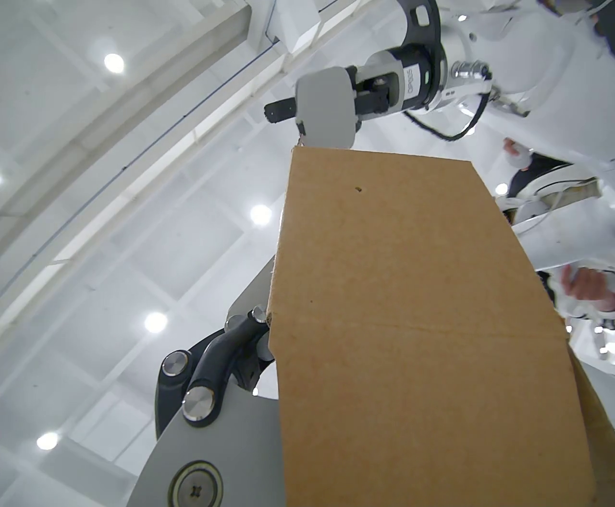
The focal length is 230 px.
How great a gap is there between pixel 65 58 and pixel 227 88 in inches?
71.63

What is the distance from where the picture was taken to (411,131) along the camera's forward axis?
11.763 feet

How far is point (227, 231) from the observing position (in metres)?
3.634

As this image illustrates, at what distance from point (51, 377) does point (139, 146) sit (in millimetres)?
3829

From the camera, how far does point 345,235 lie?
6.8cm

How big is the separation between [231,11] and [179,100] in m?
1.234

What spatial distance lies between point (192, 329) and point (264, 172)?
2.770 m

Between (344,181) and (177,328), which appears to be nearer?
(344,181)

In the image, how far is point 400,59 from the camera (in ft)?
0.596

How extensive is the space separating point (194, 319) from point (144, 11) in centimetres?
411.8

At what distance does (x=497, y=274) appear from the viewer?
0.061 meters

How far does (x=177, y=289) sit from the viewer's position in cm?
362.0

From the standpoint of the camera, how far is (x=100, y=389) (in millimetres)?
3467

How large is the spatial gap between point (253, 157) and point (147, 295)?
2.657 m

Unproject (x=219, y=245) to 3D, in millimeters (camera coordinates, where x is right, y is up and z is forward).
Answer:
(-1228, -9, 3645)

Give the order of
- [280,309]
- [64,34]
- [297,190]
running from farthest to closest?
[64,34] > [297,190] > [280,309]

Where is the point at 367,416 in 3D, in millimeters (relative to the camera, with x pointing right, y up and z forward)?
(14, -34, 44)

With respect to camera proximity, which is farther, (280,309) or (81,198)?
(81,198)

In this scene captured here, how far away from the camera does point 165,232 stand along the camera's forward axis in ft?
11.367

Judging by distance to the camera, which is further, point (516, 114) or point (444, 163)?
point (516, 114)

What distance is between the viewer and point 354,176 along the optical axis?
83 mm

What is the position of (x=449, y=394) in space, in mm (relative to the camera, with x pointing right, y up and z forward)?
(32, -31, 45)

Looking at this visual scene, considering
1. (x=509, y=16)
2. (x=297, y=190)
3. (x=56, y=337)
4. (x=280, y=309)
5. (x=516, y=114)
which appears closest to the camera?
(x=280, y=309)
